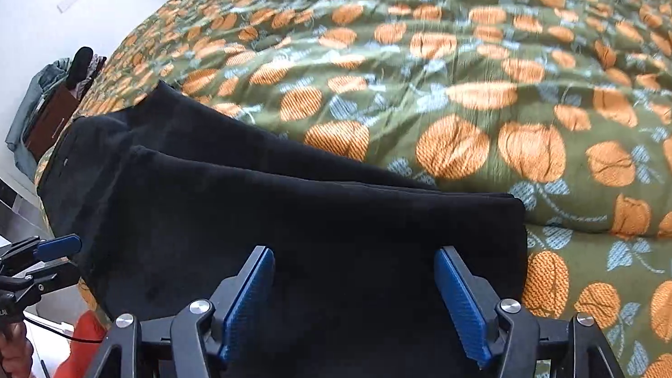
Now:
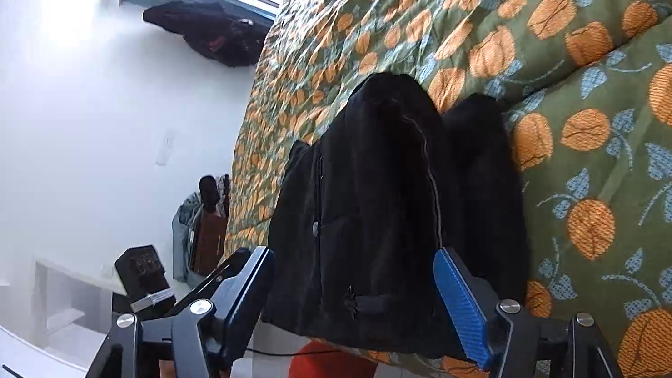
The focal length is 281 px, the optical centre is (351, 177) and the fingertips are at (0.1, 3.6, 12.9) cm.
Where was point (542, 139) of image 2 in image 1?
[556, 292]
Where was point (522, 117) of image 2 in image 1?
[541, 251]
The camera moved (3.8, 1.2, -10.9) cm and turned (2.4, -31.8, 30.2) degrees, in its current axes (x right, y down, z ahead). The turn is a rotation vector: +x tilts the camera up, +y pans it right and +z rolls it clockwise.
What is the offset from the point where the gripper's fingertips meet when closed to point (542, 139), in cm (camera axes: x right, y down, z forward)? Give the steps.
Same point in image 1: (556, 292)
Lens distortion: too large to triangulate
Estimated depth ≈ 13.6 cm
Right of the camera ≈ 11.2 cm
Down from the camera ≈ -2.2 cm
Offset = (right, down, depth) − fingertips = (11.2, -2.2, 13.6) − (0.1, 3.6, 12.9) = (11.1, -5.8, 0.7) cm
Would closing now pinch that exact spot? no
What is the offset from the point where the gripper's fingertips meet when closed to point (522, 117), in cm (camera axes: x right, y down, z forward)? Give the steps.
Same point in image 1: (541, 251)
Lens distortion: too large to triangulate
Estimated depth ≈ 15.3 cm
Right of the camera ≈ 11.0 cm
Down from the camera ≈ -3.8 cm
Offset = (right, down, depth) − fingertips = (11.0, -3.8, 15.3) − (0.1, 3.6, 12.9) = (10.9, -7.4, 2.4) cm
Would closing now pinch that exact spot? no
